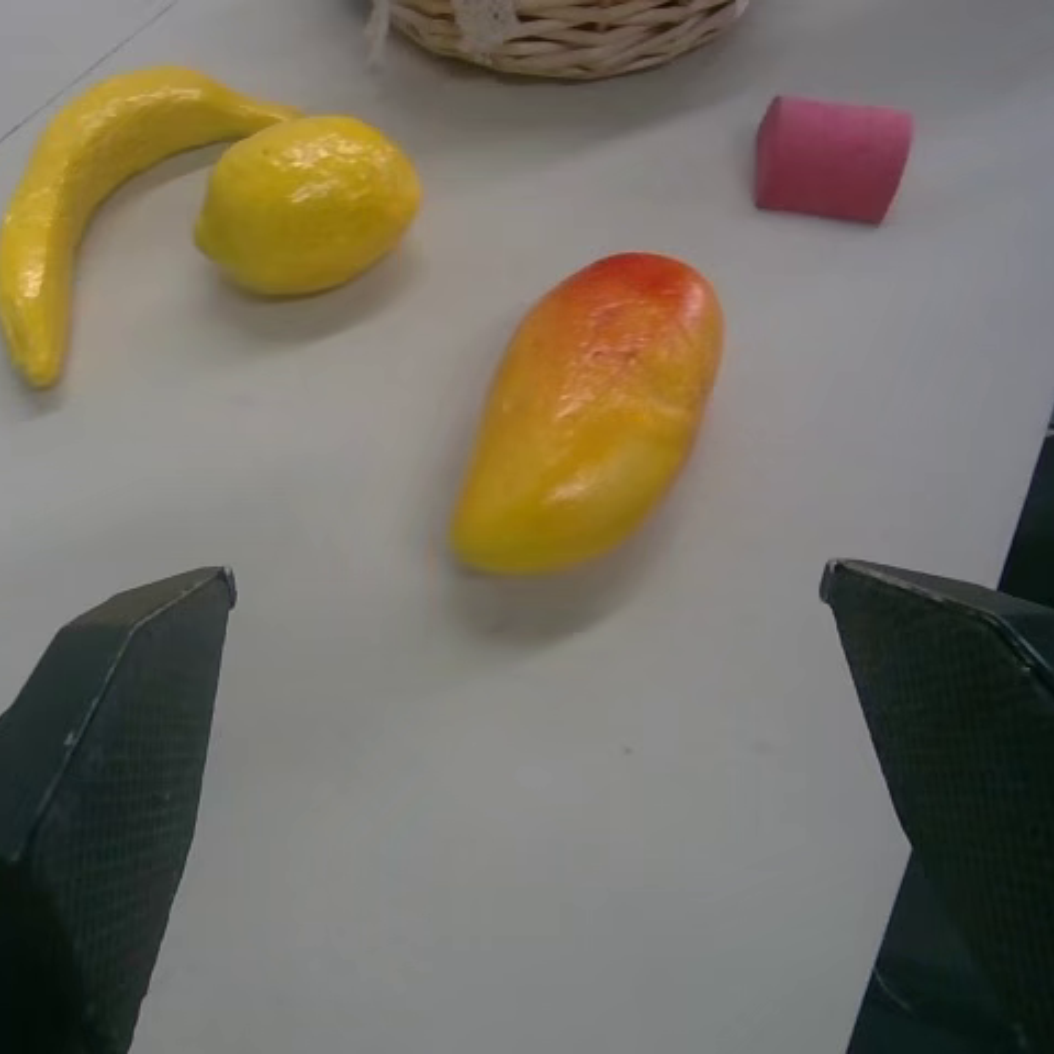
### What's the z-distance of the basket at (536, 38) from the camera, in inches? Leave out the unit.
12.8

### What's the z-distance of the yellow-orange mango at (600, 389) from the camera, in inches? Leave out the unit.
8.4

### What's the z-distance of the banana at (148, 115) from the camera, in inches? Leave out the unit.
12.3

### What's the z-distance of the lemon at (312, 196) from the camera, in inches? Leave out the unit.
10.5

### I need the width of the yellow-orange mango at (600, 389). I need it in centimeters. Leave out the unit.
5.3

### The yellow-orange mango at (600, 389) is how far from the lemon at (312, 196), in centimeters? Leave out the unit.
11.7

